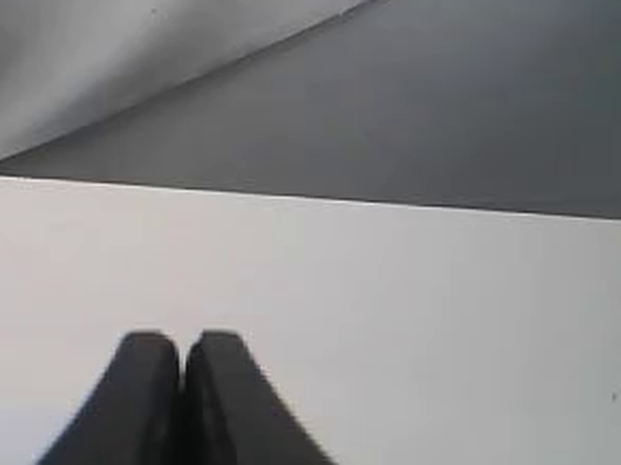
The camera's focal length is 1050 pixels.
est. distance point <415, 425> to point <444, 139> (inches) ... 20
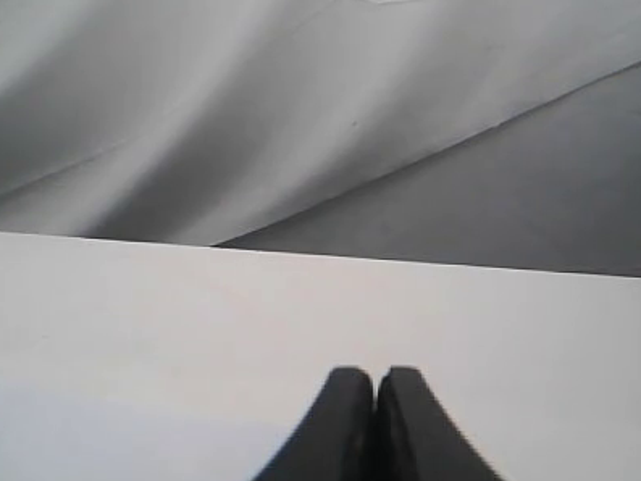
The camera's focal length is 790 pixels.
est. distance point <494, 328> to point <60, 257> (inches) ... 18
